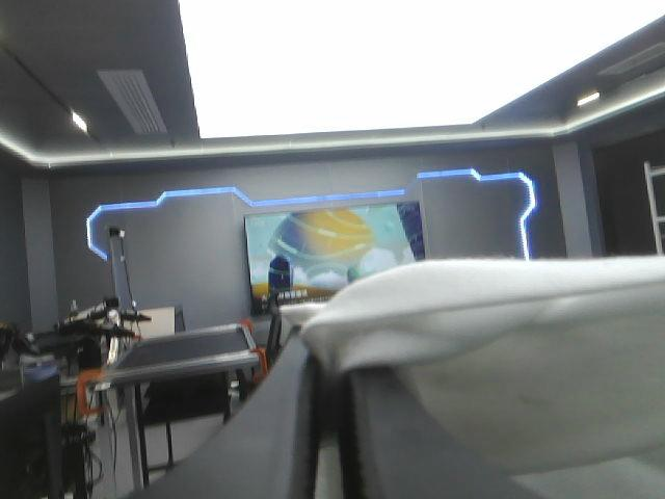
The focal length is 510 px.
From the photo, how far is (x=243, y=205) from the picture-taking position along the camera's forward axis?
548.8cm

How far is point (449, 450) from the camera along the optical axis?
0.226 feet

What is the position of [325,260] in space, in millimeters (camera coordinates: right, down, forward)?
(-28, 389, 5448)

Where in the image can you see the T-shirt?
(520, 353)

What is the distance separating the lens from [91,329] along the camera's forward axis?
2494 mm

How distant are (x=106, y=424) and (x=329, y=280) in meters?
3.200

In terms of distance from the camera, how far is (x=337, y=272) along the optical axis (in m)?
5.417

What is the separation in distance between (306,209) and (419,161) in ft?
4.809

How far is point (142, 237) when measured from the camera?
5199 millimetres

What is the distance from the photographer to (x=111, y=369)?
2.360 meters

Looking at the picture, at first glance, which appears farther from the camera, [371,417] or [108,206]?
[108,206]

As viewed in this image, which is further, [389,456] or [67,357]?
[67,357]

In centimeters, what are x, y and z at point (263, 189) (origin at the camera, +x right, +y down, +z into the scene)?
(-71.4, -37.7, 564.0)

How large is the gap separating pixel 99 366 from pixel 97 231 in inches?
118.14

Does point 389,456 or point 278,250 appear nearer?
point 389,456

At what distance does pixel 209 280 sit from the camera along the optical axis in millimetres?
5142

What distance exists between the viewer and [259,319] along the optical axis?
16.738 feet

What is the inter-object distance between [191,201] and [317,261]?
4.813 ft
